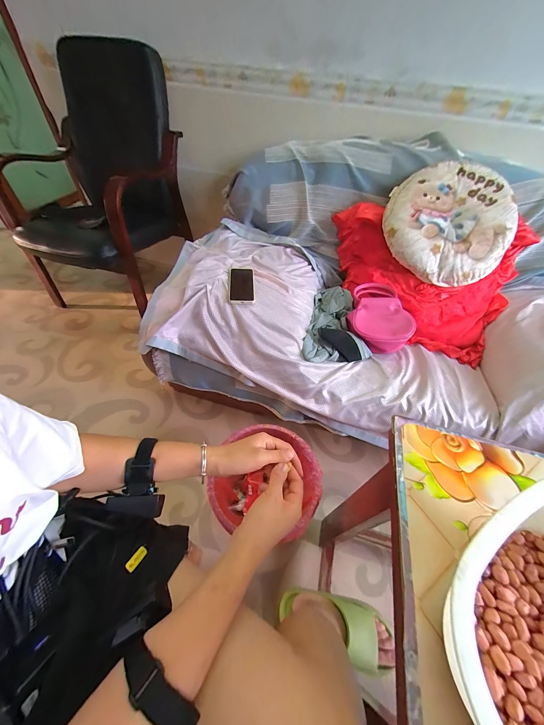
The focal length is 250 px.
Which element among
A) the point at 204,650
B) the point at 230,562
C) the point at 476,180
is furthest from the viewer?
the point at 476,180

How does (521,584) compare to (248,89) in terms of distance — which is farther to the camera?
(248,89)

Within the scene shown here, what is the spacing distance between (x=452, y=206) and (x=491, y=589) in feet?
3.155

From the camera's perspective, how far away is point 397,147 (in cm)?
88.0

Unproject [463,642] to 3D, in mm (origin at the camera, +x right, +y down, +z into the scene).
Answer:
(124, 182, 165)

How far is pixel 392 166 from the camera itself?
89.8 centimetres

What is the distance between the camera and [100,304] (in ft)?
4.663

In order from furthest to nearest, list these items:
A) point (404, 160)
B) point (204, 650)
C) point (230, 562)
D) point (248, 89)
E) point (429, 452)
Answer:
point (248, 89) > point (404, 160) > point (429, 452) > point (230, 562) > point (204, 650)

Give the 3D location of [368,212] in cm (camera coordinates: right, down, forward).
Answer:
(34.2, -53.1, 90.1)

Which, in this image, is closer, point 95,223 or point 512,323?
point 512,323

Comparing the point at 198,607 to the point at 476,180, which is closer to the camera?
the point at 198,607

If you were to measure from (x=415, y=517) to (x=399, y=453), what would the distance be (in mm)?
76

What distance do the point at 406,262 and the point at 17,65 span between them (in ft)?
7.953

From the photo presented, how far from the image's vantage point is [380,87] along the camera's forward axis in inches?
36.92

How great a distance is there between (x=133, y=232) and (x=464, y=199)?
1292 millimetres

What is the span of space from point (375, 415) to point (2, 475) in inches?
28.34

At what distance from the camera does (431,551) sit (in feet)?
0.923

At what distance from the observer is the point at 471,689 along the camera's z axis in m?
0.153

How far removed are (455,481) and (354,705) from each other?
0.256 metres

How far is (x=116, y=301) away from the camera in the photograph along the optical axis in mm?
1440

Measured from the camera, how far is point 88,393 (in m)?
1.086

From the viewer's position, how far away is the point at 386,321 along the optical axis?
797 millimetres

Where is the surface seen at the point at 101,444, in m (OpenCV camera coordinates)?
(-0.234, 0.113, 0.350)
